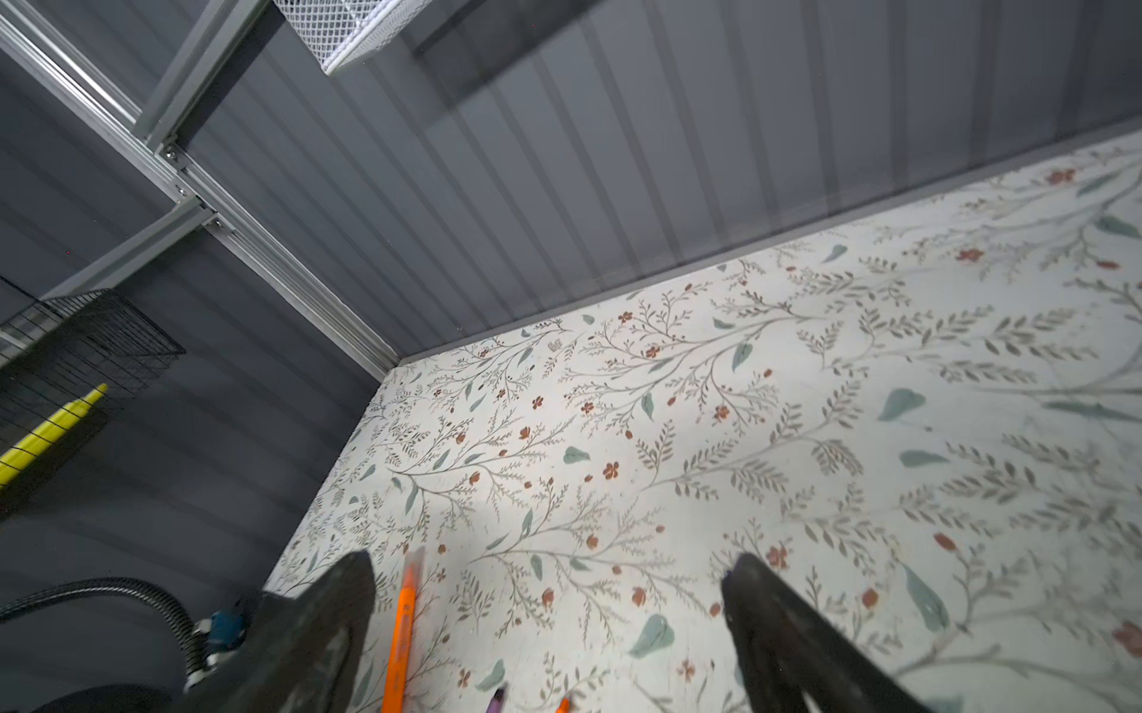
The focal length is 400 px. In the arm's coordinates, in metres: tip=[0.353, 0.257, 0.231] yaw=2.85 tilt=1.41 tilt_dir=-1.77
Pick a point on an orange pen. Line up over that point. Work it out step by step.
Orange pen: pixel (406, 602)
Spot straight below the gripper: below the image
Gap right in the image ≈ -0.276 m
Gap up in the image ≈ 0.124 m
Image right, in the arm's axes = (cos(yaw), sin(yaw)) = (cos(2.85), sin(2.85)) = (-0.958, 0.287)
Image up, in the arm's axes = (-sin(yaw), cos(yaw)) = (-0.287, -0.958)
Move = gap right · image right + gap up · image up = -0.276 · (-0.958, 0.287) + 0.124 · (-0.287, -0.958) = (0.229, -0.198) m
Target = tip + move = (0.353, 0.257) + (0.229, -0.198) = (0.582, 0.059) m
Distance to move = √(0.229² + (-0.198)²) = 0.303 m
Already lined up (within 0.02 m)? 0.303 ≥ 0.02, so no
